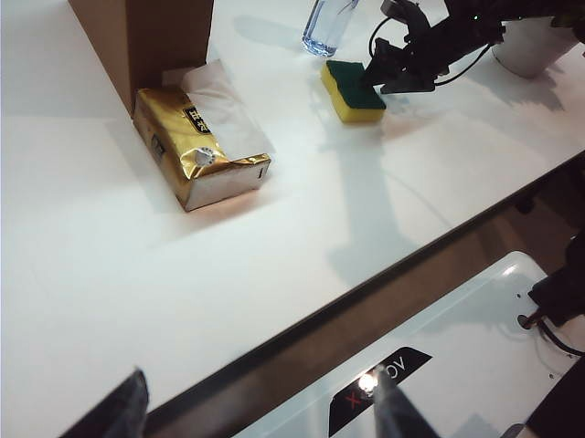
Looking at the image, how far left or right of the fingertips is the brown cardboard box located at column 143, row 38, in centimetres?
left 15.4
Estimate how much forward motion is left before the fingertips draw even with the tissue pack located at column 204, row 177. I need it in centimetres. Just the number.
33.1
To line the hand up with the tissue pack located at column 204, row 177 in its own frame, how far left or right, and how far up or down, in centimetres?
left 9.3 and down 9.0
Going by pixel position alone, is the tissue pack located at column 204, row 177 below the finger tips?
no
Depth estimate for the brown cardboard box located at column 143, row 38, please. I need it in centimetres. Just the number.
42.3
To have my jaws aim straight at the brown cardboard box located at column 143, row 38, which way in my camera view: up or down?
up
